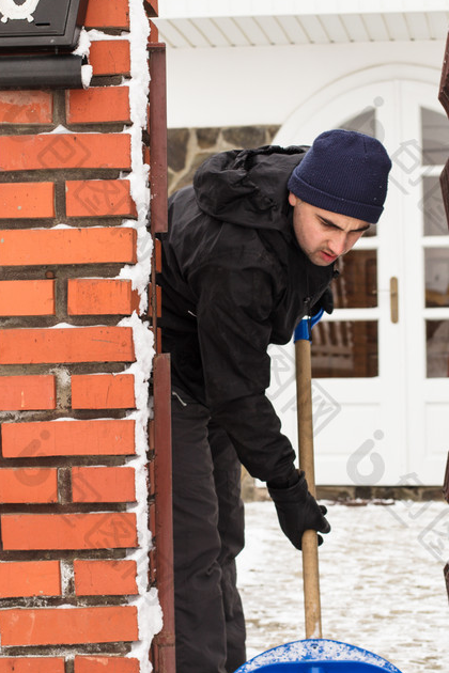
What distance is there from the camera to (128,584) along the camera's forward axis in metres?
2.35

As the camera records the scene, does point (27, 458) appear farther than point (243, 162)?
No

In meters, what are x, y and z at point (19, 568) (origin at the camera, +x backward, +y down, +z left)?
(-2.36, 0.50, 0.44)

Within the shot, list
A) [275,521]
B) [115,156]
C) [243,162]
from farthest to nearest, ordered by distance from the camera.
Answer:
1. [275,521]
2. [243,162]
3. [115,156]

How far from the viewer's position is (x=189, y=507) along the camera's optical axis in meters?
2.91

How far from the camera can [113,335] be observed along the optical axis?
2342 mm

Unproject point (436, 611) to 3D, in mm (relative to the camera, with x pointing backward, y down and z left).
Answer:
(-4255, 1087, -838)

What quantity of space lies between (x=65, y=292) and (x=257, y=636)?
2001 millimetres

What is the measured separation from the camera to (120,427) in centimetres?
235

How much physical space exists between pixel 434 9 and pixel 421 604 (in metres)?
3.21

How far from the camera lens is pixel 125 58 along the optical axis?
234cm

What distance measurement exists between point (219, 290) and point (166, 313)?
1.35 feet

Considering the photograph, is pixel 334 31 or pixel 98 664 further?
pixel 334 31

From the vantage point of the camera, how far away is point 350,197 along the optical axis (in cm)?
256

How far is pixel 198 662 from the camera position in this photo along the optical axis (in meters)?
2.88

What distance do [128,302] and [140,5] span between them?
0.66 meters

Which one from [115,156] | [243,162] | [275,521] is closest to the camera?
[115,156]

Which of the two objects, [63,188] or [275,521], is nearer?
[63,188]

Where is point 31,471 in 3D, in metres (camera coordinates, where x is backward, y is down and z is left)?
(-2.36, 0.29, 0.42)

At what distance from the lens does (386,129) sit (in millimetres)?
6669

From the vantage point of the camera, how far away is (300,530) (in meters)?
2.76

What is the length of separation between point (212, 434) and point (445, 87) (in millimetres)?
1167

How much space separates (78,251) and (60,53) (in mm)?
417
